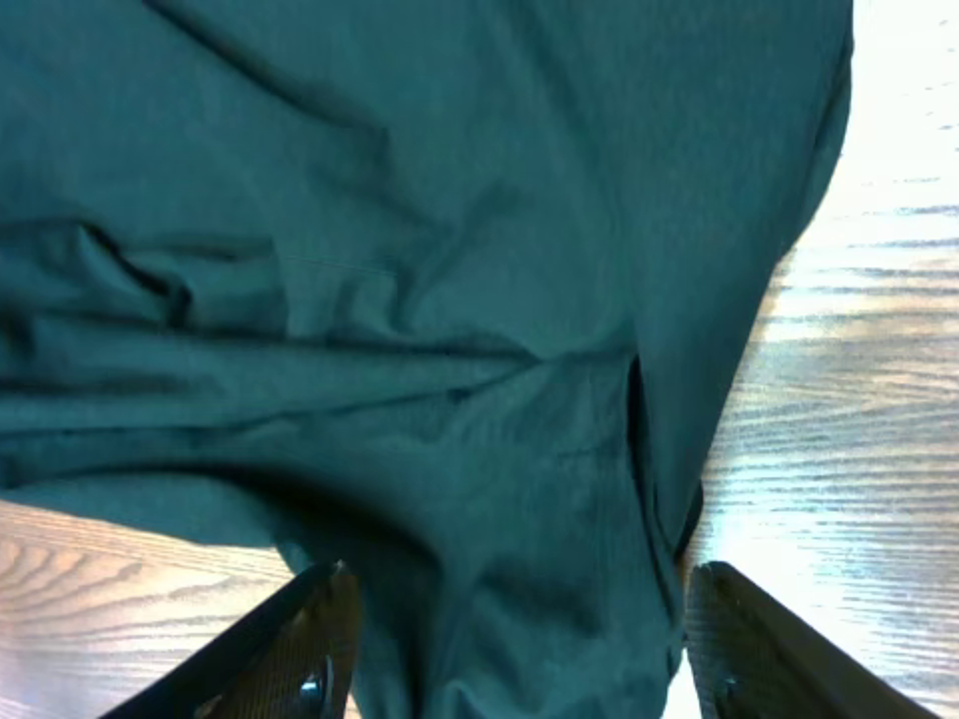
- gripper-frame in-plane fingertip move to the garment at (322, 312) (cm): left: 8.2; down: 2.3
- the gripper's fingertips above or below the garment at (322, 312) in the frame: below
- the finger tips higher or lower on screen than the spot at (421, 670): higher
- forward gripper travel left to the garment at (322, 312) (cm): 17.7
